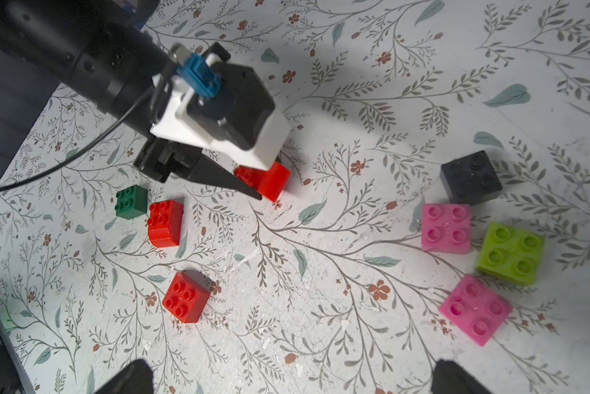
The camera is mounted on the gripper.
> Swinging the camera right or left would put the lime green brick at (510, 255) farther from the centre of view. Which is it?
left
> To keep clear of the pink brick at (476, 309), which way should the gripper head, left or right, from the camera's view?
left
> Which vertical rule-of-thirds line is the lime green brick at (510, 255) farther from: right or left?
left
